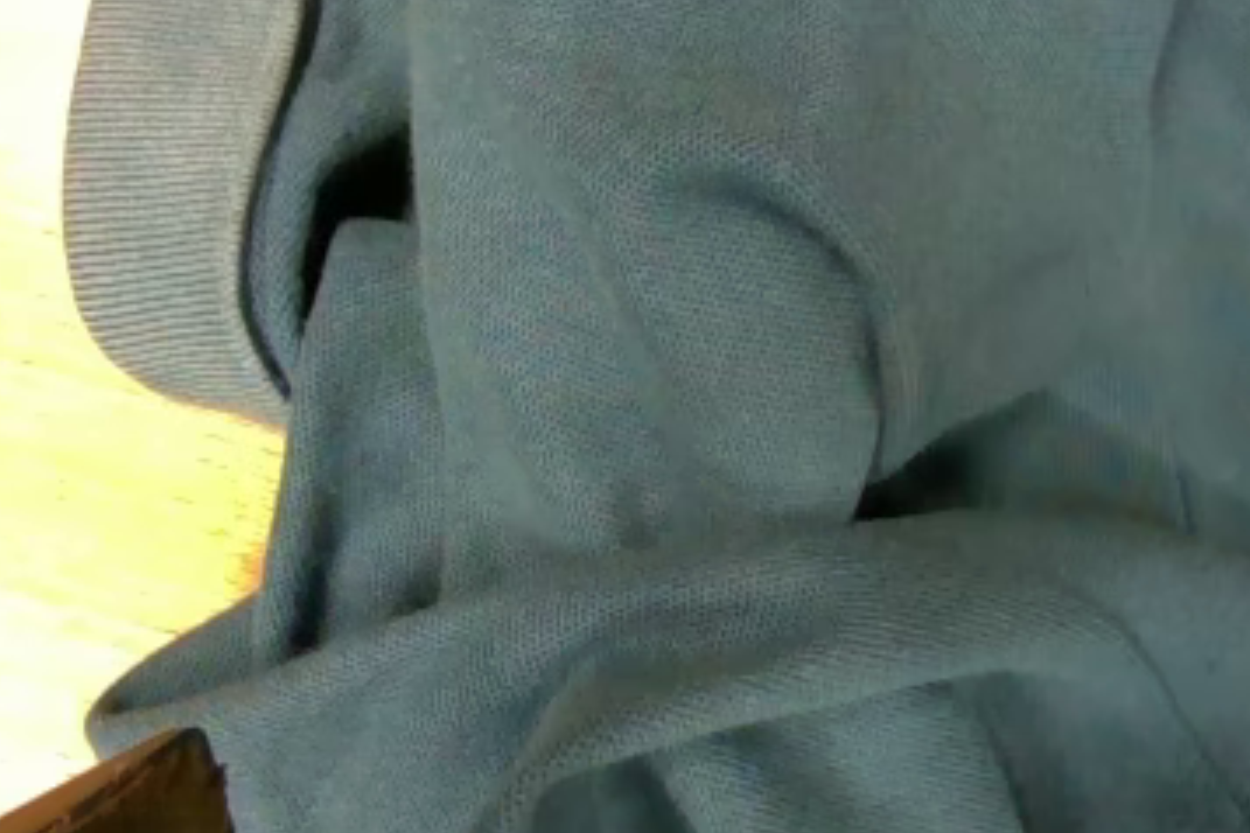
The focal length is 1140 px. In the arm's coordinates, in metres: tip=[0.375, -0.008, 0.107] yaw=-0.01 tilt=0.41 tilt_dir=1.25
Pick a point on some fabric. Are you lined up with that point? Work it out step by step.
Fabric: pixel (1052, 309)
Where the gripper would land: (699, 526)
Gap right in the image ≈ 0.057 m
Gap up in the image ≈ 0.040 m
Image right, in the arm's axes = (cos(yaw), sin(yaw)) = (cos(-0.01), sin(-0.01)) = (1.000, -0.010)
Image up, in the arm's axes = (-sin(yaw), cos(yaw)) = (0.010, 1.000)
Move = gap right * image right + gap up * image up = 0.057 * (1.000, -0.010) + 0.040 * (0.010, 1.000) = (0.057, 0.039) m
New position = tip + move = (0.375, -0.008) + (0.057, 0.039) = (0.432, 0.031) m
Distance to move = sqrt(0.057^2 + 0.039^2) = 0.069 m
Lined up (within 0.02 m)? 0.069 >= 0.02, so no
